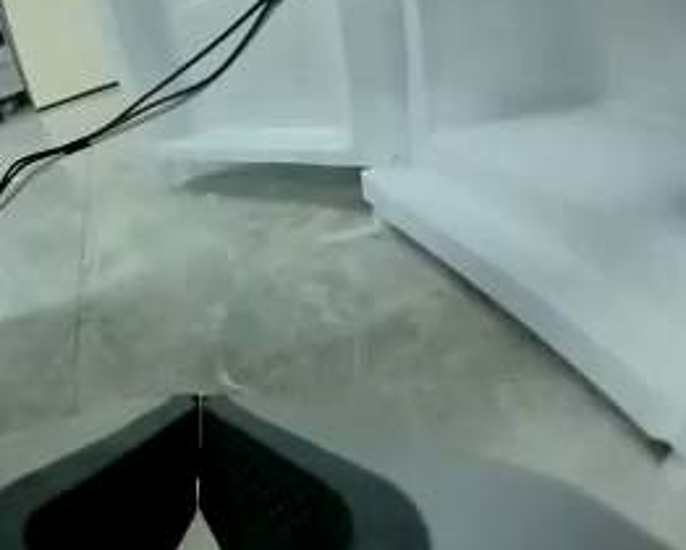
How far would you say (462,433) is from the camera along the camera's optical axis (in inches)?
8.29

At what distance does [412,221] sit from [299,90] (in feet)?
0.53

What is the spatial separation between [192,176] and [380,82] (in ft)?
0.95

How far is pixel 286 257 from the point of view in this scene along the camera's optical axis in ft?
1.08

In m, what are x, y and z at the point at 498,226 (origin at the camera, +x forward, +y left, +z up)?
(0.259, -0.099, 0.028)

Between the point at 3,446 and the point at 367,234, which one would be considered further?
the point at 367,234

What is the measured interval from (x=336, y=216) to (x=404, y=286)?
11.0 cm

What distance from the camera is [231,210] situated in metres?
0.40

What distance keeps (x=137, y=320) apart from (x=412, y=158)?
25.4cm

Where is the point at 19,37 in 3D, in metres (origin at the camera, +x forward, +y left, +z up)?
(1.133, 1.356, 1.048)

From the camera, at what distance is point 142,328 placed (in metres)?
0.27

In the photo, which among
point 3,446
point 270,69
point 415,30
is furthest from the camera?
point 270,69

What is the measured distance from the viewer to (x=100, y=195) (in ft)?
1.51

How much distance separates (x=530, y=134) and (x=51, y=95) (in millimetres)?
1876

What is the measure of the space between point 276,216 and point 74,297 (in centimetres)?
20.7

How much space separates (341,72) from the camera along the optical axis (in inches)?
12.08

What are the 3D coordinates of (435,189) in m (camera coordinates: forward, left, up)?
(0.299, -0.069, 0.060)

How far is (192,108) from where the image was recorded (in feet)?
1.30

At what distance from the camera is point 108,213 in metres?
0.42

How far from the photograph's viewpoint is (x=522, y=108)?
31.8 cm

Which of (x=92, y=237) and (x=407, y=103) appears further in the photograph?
(x=92, y=237)

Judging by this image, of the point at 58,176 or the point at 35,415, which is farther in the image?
the point at 58,176

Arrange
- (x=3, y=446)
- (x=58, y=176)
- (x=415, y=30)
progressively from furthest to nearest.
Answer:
(x=58, y=176), (x=415, y=30), (x=3, y=446)
